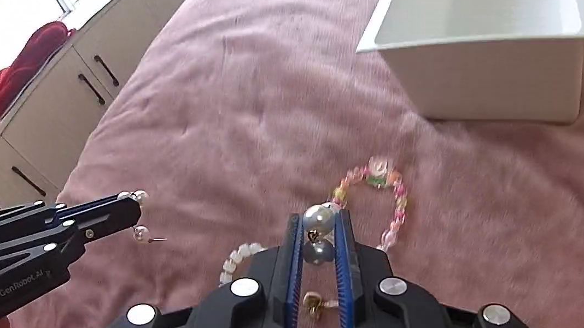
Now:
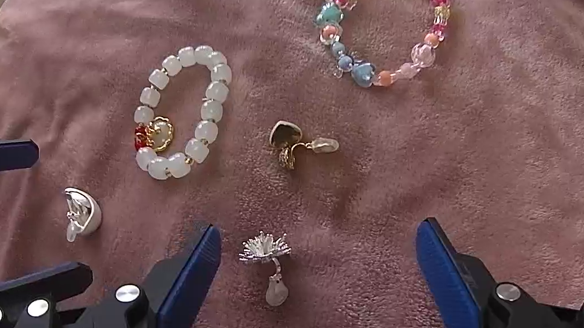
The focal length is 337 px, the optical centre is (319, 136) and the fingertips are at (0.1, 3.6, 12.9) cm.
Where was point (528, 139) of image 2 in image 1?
[456, 284]
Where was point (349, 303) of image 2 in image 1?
out of view
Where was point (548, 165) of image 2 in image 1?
[471, 298]
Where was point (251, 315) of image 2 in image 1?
out of view
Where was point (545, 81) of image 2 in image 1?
[474, 236]
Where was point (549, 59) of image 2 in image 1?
[479, 217]
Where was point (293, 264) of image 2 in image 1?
out of view
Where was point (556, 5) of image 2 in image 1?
[492, 162]
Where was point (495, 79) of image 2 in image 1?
[436, 245]
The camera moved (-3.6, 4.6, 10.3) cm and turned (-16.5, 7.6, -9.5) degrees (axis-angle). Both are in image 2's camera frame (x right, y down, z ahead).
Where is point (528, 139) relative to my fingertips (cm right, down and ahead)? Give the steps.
Match in image 1: (456, 284)
Lens distortion: large, but it mostly cancels out here
Without the rotation = (456, 284) rotated by (16.5, -7.6, 9.5) degrees = (382, 190)
Shift in x = 382 - 528 = -146 px
Pixels from centre = 382 - 319 = 63 px
Depth = (focal length * move right - pixels from centre * move ahead) / shift = (337 * (-3.6) - 63 * 10.3) / (-146) = (-1213.2 - 648.9) / (-146) = -1862.1 / (-146) = 12.8 cm
Right of the camera: about 9.2 cm
Down from the camera: about 0.1 cm
From the fingertips = (right, down, depth) - fingertips = (9.2, 0.1, 12.8) - (0.1, 3.6, 12.9) = (9.1, -3.5, -0.1) cm
Between the fingers? no
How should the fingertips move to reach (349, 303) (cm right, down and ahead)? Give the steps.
Match in image 1: out of view, so can't triangulate
Estimated depth: about 11.2 cm
Right of the camera: about 1.1 cm
Down from the camera: about 6.1 cm
From the fingertips = (right, down, depth) - fingertips = (1.1, 6.1, 11.2) - (0.1, 3.6, 12.9) = (1.0, 2.5, -1.7) cm
Between the fingers? no
